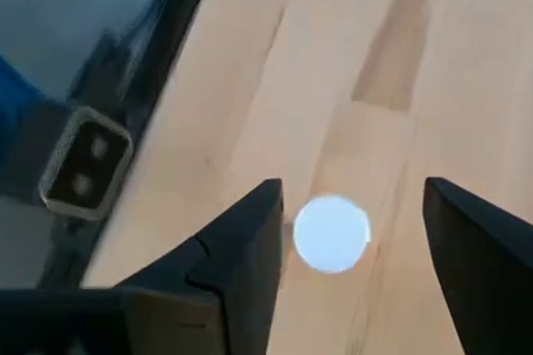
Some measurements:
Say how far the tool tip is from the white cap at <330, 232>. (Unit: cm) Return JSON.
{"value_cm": 11}
